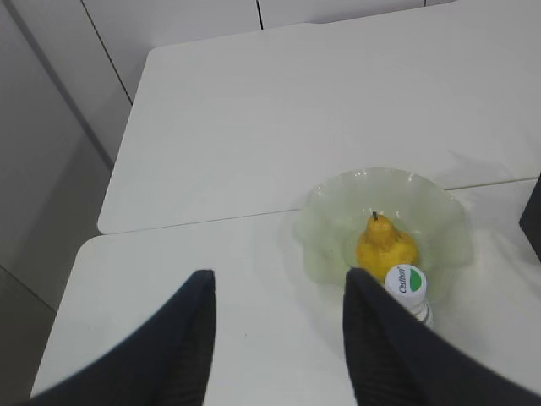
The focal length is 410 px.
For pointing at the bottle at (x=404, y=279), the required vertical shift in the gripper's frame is down.
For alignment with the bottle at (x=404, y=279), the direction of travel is right.
